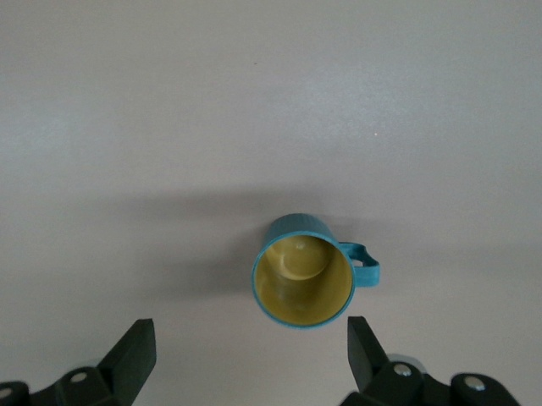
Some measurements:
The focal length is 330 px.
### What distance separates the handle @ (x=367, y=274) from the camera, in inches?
10.5 inches

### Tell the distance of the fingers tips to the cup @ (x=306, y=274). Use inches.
7.6 inches

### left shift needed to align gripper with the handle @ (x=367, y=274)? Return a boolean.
False

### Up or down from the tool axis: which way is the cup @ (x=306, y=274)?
Down

